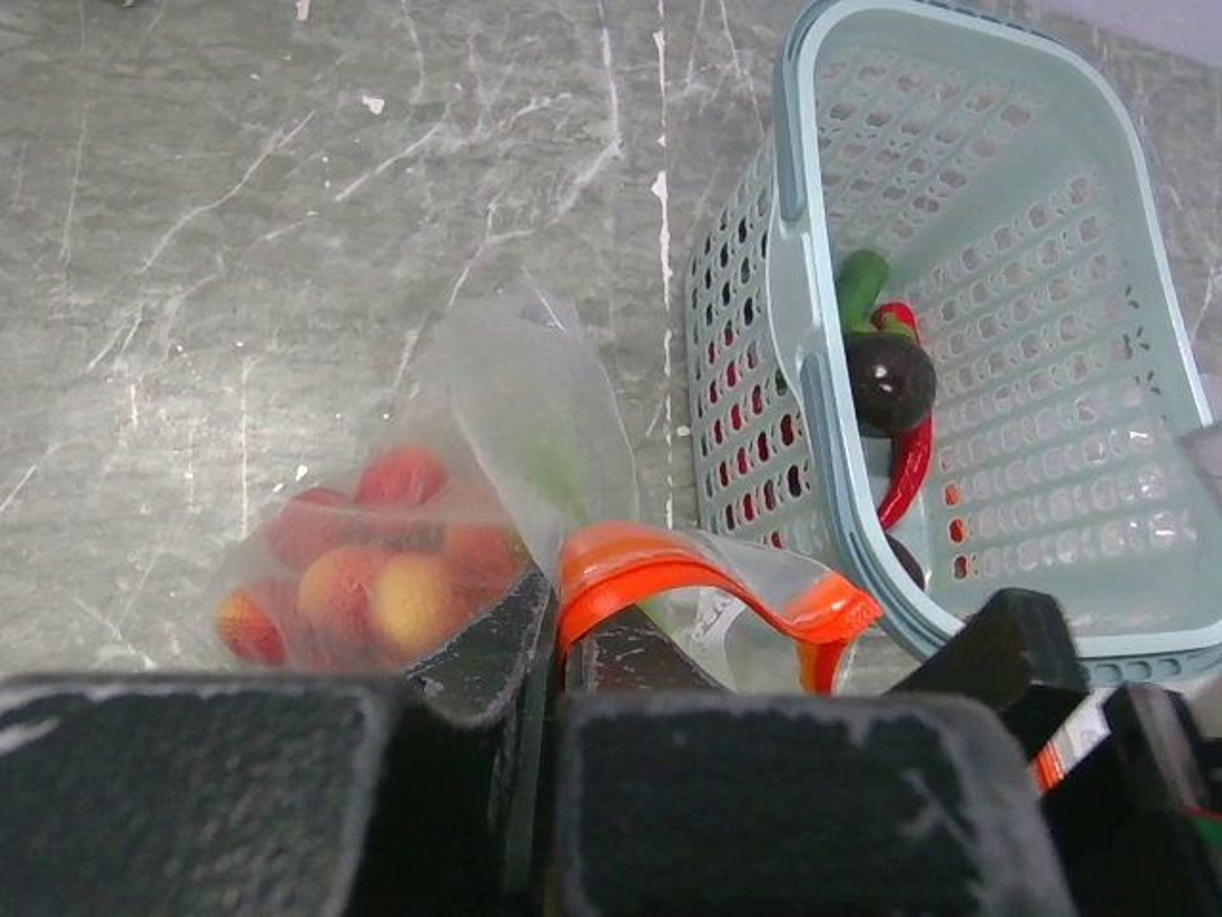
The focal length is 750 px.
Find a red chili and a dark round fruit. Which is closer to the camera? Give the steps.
Red chili: at (913, 447), depth ≈ 44.5 cm
Dark round fruit: at (892, 377), depth ≈ 40.3 cm
Comparison: 40.3 < 44.5
Closer to the camera: dark round fruit
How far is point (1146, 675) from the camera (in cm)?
26.7
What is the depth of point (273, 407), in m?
0.364
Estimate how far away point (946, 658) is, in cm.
14.6
